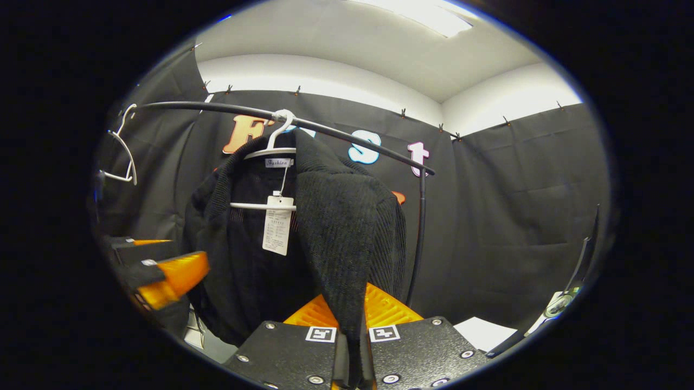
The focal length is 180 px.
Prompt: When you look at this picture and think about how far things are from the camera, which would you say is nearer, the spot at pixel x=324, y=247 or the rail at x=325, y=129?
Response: The spot at pixel x=324, y=247 is closest.

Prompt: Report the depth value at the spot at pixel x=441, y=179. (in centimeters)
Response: 112.9 cm, roughly.

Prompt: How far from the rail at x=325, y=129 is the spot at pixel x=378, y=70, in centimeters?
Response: They're about 220.3 cm apart.

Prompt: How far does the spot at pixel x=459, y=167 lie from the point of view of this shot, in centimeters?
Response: It's 117.4 cm away.

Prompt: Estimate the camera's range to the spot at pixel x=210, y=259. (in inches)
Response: Roughly 7.8 in from the viewpoint.

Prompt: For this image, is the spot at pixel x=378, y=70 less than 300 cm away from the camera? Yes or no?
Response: Yes.

